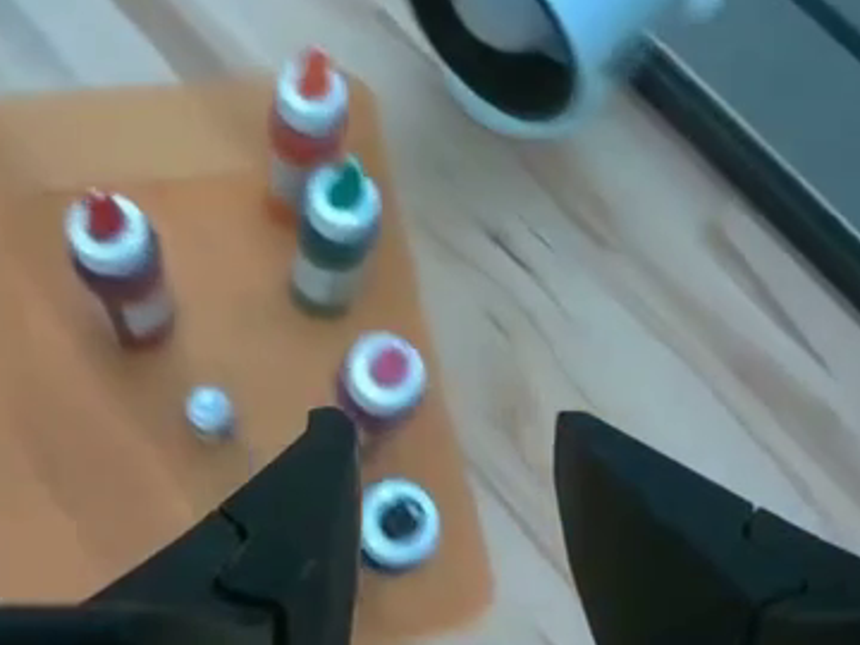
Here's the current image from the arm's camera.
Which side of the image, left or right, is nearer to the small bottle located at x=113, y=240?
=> left
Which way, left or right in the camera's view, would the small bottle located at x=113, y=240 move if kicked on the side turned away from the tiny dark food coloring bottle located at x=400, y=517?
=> right
